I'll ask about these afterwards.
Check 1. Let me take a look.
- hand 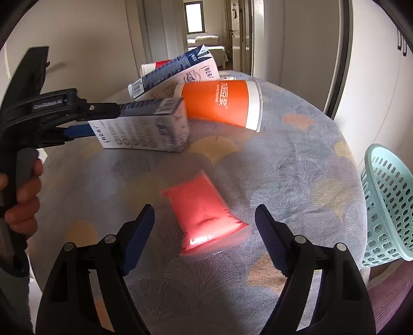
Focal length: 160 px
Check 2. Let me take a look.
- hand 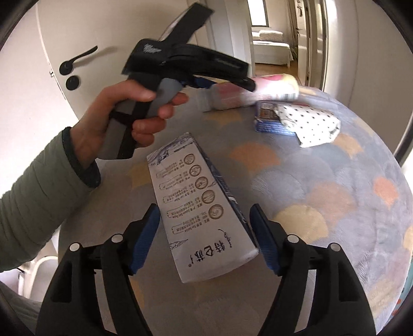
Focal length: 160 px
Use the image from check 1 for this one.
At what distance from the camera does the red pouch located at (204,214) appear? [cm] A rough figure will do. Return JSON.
{"value_cm": 12}
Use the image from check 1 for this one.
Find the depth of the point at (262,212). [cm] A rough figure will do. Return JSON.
{"value_cm": 10}
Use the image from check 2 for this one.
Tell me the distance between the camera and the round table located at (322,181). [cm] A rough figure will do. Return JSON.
{"value_cm": 14}
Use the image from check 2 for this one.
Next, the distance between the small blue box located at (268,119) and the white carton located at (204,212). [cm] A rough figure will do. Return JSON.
{"value_cm": 15}
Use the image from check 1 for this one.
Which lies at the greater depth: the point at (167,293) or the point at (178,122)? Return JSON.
{"value": "point at (178,122)"}
